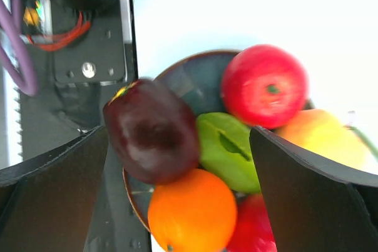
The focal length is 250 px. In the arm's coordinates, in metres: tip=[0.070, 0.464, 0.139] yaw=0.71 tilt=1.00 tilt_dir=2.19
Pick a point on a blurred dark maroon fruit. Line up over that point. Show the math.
Blurred dark maroon fruit: pixel (152, 129)
Spot straight below the gripper: (172, 130)
Gap right in the image ~ -0.014 m
Gap up in the image ~ 0.000 m
Image right, in the arm's axes = (cos(yaw), sin(yaw)) = (cos(0.71), sin(0.71)) = (0.758, 0.652)
Image up, in the arm's axes = (-sin(yaw), cos(yaw)) = (-0.652, 0.758)
Move = gap right * image right + gap up * image up = -0.014 * (0.758, 0.652) + 0.000 * (-0.652, 0.758) = (-0.011, -0.009) m
New position = tip + move = (0.070, 0.464) + (-0.011, -0.009) = (0.059, 0.455) m
Length of the move = sqrt((-0.011)**2 + (-0.009)**2) = 0.014 m
Lined up to begin with (within 0.02 m)? 0.014 < 0.02, so yes
